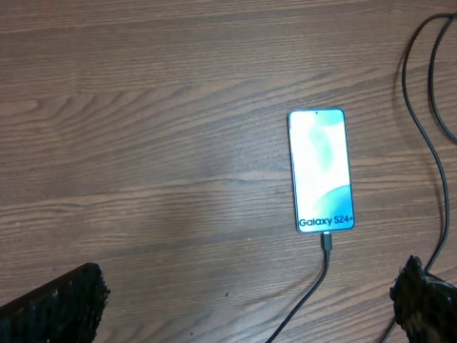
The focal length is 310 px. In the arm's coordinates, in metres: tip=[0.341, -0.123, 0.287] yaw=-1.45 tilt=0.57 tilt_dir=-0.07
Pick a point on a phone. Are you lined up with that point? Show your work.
Phone: pixel (317, 125)
Where the gripper would land: (224, 223)
Gap right in the picture ≈ 0.116 m
Gap up in the picture ≈ 0.127 m
Picture right, in the arm's axes = (cos(yaw), sin(yaw)) = (cos(-1.45), sin(-1.45)) = (0.121, -0.993)
Picture up, in the arm's axes = (-sin(yaw), cos(yaw)) = (0.993, 0.121)
Move = gap right · picture right + gap up · picture up = 0.116 · (0.121, -0.993) + 0.127 · (0.993, 0.121) = (0.140, -0.100) m
Target = tip + move = (0.341, -0.123) + (0.140, -0.100) = (0.481, -0.223) m
Length of the move = √(0.140² + (-0.100)²) = 0.172 m
Lined up (within 0.02 m)? 0.172 ≥ 0.02, so no
